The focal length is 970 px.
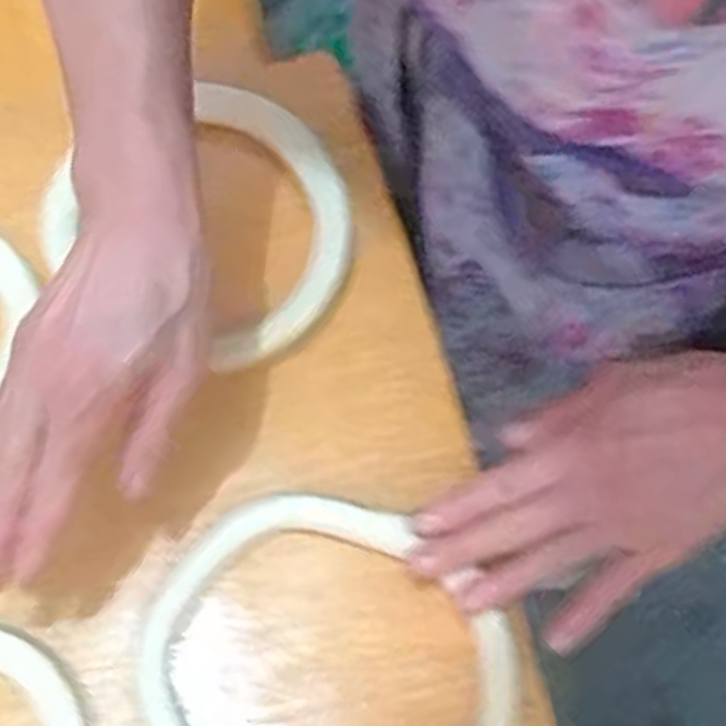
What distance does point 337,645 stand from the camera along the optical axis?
0.439 metres

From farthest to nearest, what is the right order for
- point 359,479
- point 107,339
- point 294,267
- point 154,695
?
point 294,267 → point 359,479 → point 154,695 → point 107,339

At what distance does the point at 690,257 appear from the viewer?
0.446 meters

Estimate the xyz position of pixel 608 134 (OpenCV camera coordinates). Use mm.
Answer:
(65, -60, 265)

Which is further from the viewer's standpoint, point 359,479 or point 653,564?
point 359,479

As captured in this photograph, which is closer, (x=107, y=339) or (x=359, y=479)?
(x=107, y=339)

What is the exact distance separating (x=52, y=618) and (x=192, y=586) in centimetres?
6.8

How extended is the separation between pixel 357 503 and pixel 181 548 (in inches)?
3.38

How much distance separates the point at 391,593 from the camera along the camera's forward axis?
44.9cm

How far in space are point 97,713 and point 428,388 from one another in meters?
0.219

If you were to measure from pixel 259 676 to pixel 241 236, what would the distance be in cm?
22.4

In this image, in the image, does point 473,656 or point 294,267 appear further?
point 294,267

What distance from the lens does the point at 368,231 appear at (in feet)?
1.719

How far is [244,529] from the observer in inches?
17.64

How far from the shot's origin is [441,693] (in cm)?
42.3

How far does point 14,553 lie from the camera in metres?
0.376

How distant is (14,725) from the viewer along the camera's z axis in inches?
16.44

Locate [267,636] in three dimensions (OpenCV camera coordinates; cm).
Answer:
(-4.4, 12.6, 43.8)

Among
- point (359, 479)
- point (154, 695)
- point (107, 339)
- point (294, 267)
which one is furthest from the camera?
point (294, 267)

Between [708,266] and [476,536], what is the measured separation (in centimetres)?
16.0

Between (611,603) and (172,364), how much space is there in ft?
0.695

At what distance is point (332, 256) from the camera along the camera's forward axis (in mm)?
495

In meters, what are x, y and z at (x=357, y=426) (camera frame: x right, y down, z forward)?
(-0.003, 0.032, 0.480)
